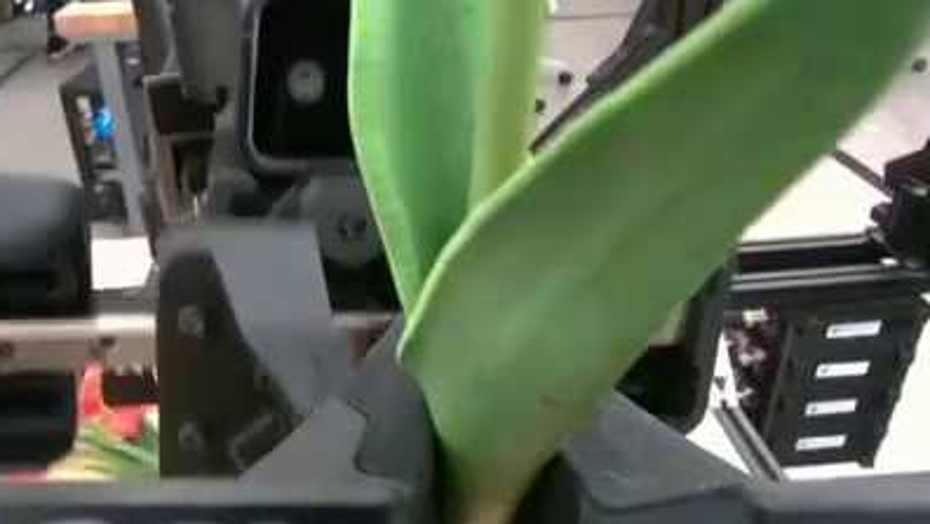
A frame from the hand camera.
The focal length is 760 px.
Operator: What's the range from the camera to the long leaf at (569, 264)? Answer in a sentence.
Robot: The long leaf at (569, 264) appears at a camera distance of 0.064 metres.
Operator: Sideways move to line up with the long leaf at (569, 264), please. Answer in a sentence.
Robot: Measured sideways from the fingers, the position of the long leaf at (569, 264) is 0.005 metres right.
Operator: image from the wrist: is it up or down to get on the long leaf at (569, 264)
Answer in a sentence.
Robot: Per the wrist feed, pointing the jaws at the long leaf at (569, 264) needs a move up.
